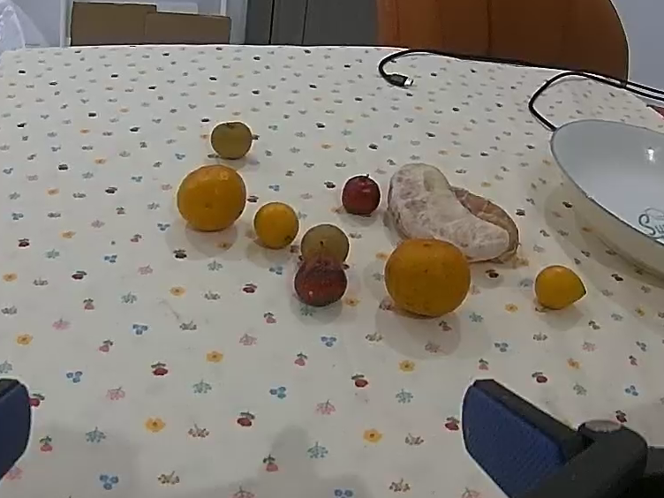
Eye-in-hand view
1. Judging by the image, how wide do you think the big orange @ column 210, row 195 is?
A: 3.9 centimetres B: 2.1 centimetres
A
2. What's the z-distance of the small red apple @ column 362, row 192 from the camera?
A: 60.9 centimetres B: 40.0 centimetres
B
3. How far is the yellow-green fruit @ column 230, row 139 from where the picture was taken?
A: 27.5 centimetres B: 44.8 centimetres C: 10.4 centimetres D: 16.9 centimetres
B
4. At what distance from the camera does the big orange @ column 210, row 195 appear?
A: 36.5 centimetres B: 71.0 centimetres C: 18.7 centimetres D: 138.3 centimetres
A
